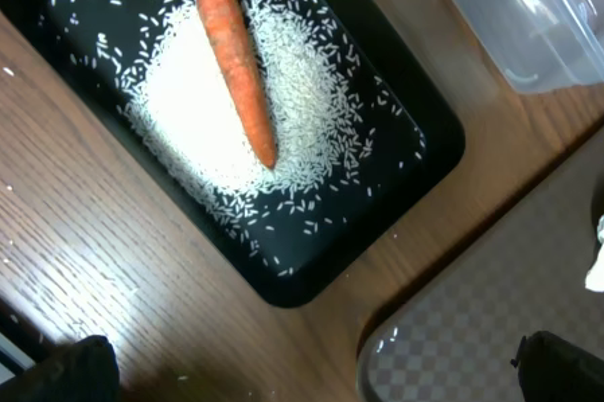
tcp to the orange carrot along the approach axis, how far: 235 mm
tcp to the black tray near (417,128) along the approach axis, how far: 264 mm
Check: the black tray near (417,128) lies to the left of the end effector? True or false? False
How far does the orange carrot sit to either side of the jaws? Left 61 mm
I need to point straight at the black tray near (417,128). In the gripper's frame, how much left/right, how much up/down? Right 80 mm / down 27 mm
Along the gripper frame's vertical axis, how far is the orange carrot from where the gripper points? Up 58 mm
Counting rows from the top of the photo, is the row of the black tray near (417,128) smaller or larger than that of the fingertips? Smaller
